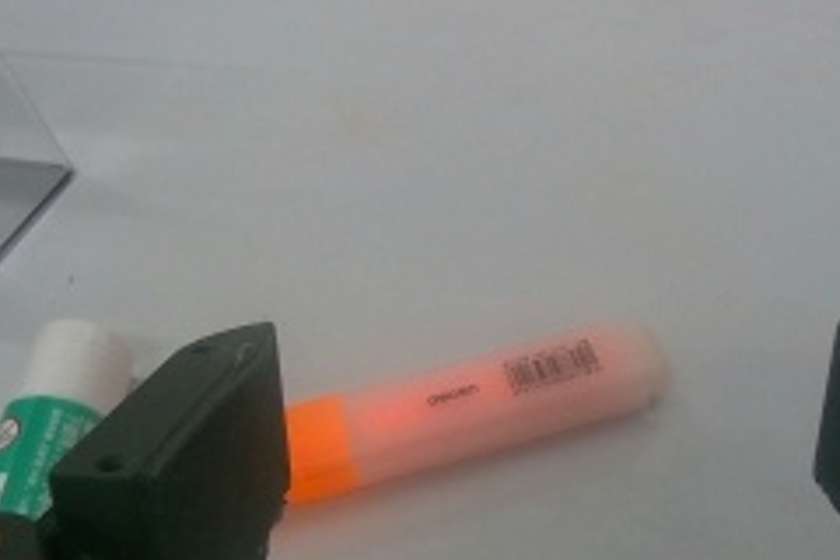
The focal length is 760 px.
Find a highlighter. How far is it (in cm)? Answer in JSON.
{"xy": [474, 407], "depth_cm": 18.5}
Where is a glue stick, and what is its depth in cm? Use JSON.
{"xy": [50, 421], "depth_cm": 18.2}
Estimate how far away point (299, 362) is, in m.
0.219
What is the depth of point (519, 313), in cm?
22.3
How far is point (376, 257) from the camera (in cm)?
24.2
